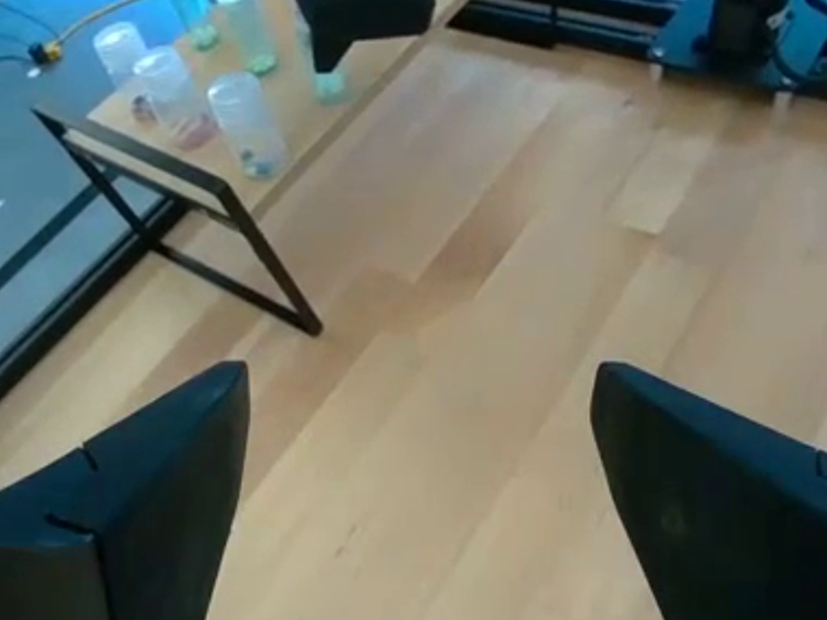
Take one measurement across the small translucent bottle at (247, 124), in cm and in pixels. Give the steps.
Real size ≈ 6.6 cm
Edge pixels: (227, 77), (270, 175)
Size in the image = √((270 − 227)² + (175 − 77)²) = 107 px
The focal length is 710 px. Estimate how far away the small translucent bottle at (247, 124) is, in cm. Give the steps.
Depth = focal length × real size / size in the image = 710 × 6.6 / 107 = 43.8 cm
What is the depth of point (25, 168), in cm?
231.2
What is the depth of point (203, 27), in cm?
55.3
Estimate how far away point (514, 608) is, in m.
0.40
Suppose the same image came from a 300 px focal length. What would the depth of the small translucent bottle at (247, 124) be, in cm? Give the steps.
Depth = focal length × real size / size in the image = 300 × 6.6 / 107 = 18.5 cm
